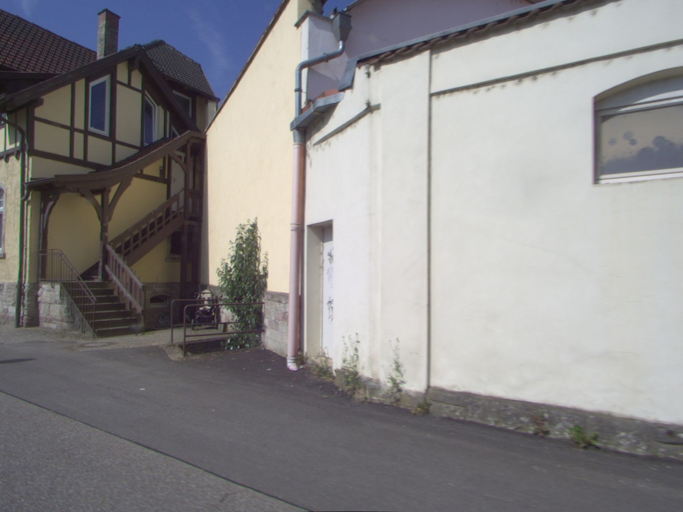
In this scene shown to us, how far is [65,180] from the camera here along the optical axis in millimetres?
10879

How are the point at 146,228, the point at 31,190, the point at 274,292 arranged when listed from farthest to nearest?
the point at 146,228 → the point at 31,190 → the point at 274,292

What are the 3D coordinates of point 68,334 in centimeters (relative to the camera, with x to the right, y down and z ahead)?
(-642, 177, 993)

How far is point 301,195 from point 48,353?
5.48 metres

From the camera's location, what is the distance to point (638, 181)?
148 inches

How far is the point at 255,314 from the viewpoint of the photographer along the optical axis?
26.2ft

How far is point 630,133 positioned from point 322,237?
4227 millimetres

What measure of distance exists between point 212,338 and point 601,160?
798 cm

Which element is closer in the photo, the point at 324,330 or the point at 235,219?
the point at 324,330

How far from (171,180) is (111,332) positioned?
646cm

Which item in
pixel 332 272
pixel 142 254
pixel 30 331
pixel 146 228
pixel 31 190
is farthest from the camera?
pixel 146 228

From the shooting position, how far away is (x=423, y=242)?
458cm

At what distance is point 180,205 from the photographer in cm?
1399

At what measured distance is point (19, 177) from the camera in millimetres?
11958

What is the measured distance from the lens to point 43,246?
11.5 metres

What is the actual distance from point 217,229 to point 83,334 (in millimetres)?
4436

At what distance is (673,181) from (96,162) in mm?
13968

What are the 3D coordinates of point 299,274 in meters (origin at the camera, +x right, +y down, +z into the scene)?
(-0.67, 0.28, 6.58)

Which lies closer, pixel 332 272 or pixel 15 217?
pixel 332 272

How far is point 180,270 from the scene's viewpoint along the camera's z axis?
15.3 metres

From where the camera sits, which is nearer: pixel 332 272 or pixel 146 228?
pixel 332 272

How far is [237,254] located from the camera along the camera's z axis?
927cm

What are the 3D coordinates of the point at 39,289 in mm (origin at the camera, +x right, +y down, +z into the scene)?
(-8201, 890, 11474)
